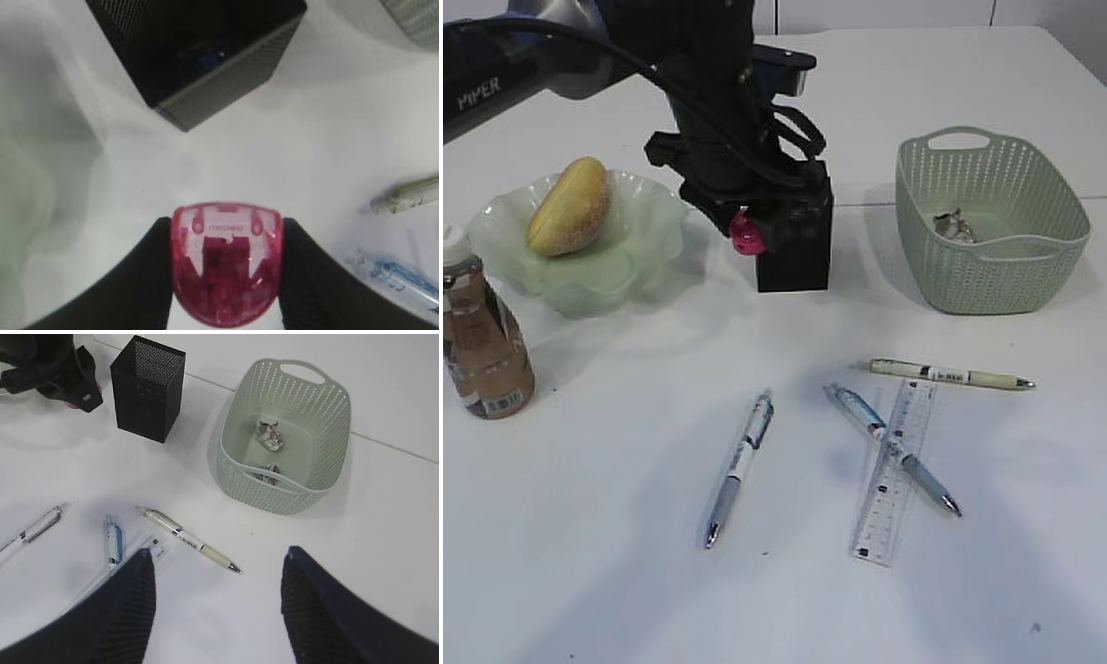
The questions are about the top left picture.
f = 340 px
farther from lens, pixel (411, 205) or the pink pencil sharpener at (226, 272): Pixel (411, 205).
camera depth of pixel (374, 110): 9.1 in.
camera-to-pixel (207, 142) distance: 9.2 in.
